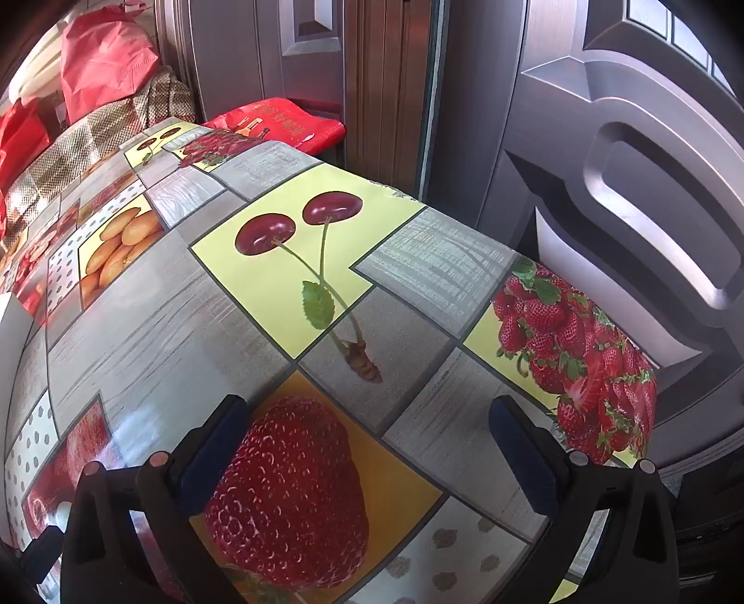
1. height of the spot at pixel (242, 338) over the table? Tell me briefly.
Its height is 0.0 centimeters.
